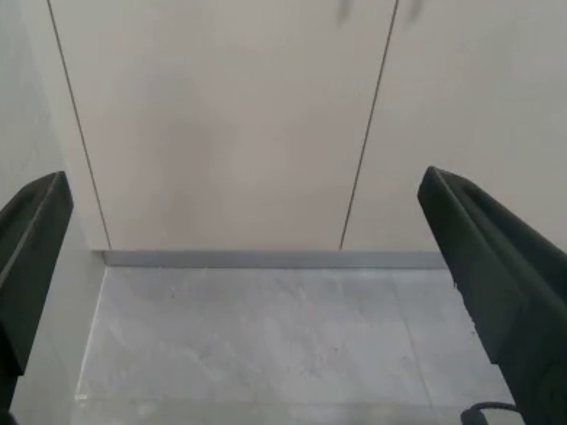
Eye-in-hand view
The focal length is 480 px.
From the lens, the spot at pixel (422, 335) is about 0.888 meters away.
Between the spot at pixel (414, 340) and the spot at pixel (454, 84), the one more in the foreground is the spot at pixel (454, 84).
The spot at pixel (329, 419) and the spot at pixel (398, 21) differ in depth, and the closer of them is the spot at pixel (398, 21).
